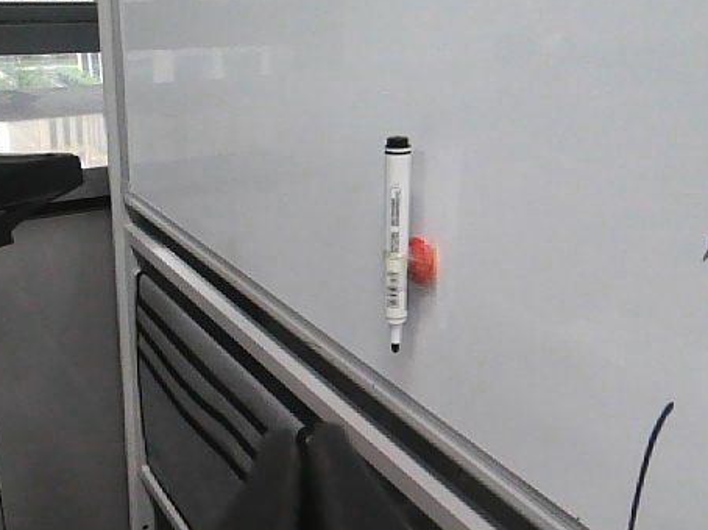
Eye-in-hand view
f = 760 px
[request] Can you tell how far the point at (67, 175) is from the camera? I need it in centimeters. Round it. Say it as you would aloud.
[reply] Fifty centimetres.
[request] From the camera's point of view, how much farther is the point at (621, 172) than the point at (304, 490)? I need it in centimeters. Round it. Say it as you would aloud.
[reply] Twenty-six centimetres.
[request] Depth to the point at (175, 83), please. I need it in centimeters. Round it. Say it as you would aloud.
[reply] Seventy-four centimetres.
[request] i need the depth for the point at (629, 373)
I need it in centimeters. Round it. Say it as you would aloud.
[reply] Thirty-six centimetres.
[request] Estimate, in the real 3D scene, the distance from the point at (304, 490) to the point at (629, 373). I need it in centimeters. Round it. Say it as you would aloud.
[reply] Thirty centimetres.
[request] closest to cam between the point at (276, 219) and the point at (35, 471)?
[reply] The point at (276, 219).
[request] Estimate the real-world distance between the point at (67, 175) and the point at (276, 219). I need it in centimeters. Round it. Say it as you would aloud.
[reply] Eighteen centimetres.
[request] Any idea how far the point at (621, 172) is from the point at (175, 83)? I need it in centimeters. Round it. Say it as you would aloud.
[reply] Fifty-one centimetres.
